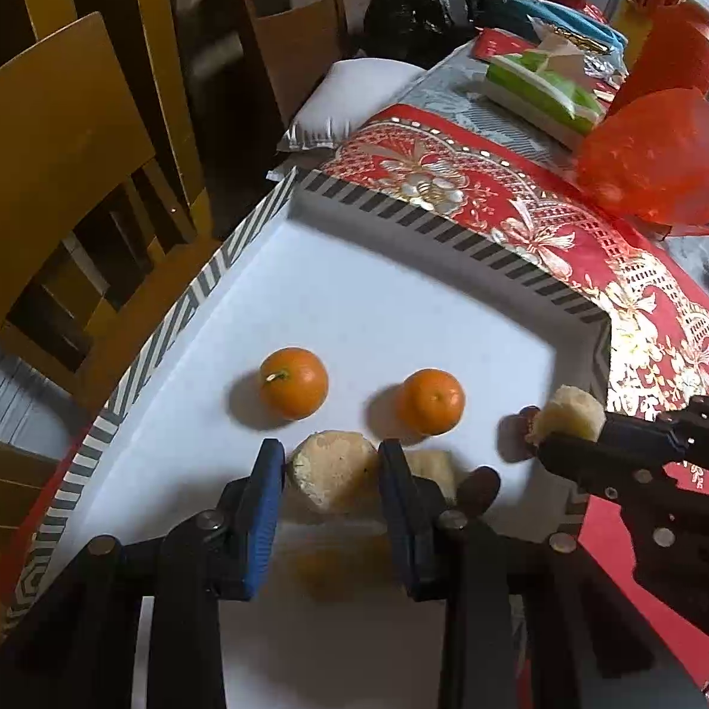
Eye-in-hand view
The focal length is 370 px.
[request] Which one is more distant from the lens: the round pale slice at (x=333, y=468) or the tray?
[reply] the tray
[request] For a 0.5in opening, is the round pale slice at (x=333, y=468) narrow enough? Reply YES or NO.
[reply] NO
